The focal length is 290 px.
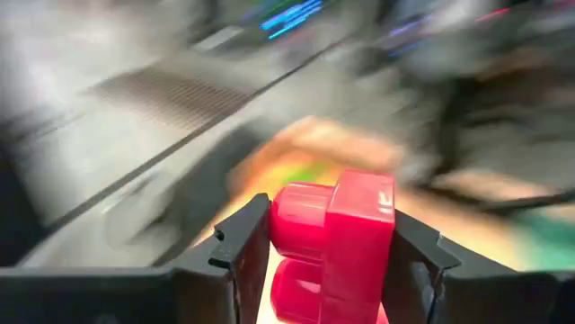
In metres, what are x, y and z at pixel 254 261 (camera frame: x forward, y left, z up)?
(0.077, 0.009, -0.025)

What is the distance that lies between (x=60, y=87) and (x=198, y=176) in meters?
2.622

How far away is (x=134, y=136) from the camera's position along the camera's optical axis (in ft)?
7.146

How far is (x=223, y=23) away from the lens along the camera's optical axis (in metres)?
3.593

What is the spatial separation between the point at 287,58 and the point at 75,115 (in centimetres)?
220.2

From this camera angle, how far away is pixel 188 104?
2.679 meters

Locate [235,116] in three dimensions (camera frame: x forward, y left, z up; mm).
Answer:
(2566, 476, 425)

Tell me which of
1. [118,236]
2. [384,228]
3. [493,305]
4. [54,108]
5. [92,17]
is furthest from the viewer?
[92,17]

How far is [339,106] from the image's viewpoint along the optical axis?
2.789 metres

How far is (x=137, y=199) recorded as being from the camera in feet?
5.152

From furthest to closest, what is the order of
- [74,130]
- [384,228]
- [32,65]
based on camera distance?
[32,65] → [74,130] → [384,228]

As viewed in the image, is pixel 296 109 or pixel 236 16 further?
pixel 236 16

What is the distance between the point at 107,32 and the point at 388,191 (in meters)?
4.011

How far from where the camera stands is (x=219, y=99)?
2826mm

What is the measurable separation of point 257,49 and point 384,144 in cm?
311.4

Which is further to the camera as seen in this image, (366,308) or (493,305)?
(366,308)

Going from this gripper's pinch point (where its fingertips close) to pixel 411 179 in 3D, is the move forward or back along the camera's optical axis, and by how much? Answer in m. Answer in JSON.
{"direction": "forward", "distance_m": 0.543}

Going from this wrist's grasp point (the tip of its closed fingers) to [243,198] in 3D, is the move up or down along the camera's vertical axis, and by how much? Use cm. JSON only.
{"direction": "down", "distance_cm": 4.6}

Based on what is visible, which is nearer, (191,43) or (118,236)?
(118,236)

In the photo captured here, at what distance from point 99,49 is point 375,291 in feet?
12.712

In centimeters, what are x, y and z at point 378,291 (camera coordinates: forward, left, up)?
(8.5, -2.6, -3.7)

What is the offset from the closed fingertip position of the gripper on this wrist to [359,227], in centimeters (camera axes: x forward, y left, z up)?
(-2.9, -0.9, 0.2)

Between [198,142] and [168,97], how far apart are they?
0.866 metres

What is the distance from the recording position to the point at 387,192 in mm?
89

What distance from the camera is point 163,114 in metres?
2.494

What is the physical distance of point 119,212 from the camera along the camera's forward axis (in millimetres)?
1514

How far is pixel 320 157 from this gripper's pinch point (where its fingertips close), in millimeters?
576
